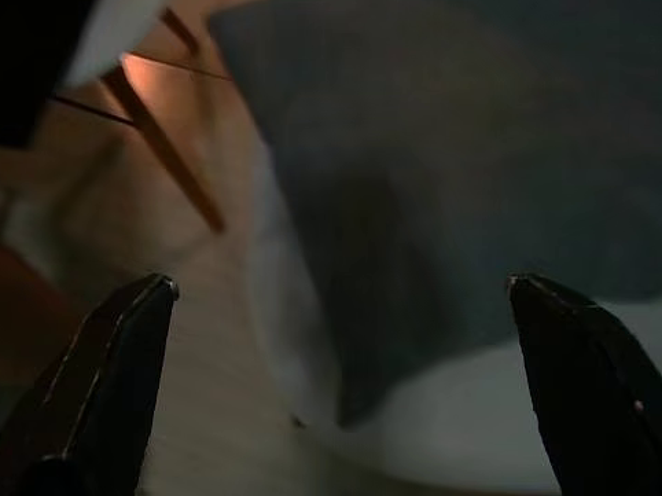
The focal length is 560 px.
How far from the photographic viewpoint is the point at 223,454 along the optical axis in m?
0.810

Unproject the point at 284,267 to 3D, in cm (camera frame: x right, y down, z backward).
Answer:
(-2.8, 1.1, -33.6)

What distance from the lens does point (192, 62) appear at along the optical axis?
3.131 ft

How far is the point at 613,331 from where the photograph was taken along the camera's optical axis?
0.279ft

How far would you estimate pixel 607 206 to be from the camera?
0.295 metres

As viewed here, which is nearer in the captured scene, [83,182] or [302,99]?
[302,99]

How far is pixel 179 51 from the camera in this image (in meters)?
0.962

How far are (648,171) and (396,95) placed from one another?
13.9 centimetres

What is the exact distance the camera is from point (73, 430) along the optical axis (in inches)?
2.64

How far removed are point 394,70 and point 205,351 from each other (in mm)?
591

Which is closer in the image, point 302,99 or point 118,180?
point 302,99

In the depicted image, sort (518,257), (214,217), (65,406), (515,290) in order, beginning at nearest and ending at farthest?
(65,406), (515,290), (518,257), (214,217)

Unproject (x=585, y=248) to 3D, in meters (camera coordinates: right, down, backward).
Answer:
(0.128, 0.000, -0.290)

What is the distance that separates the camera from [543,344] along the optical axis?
0.100 meters

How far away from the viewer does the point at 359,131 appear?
12.27 inches

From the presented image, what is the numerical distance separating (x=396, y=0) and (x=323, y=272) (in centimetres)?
18.0

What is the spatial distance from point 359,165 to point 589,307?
8.73 inches

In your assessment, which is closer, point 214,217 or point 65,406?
point 65,406

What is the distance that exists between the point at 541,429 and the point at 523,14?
0.311m

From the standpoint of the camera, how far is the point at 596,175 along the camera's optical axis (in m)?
0.298

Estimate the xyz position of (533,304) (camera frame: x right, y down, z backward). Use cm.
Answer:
(3.7, 1.0, -10.4)

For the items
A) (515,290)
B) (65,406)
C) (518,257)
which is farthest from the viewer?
(518,257)

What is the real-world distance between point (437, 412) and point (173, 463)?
62.2 cm
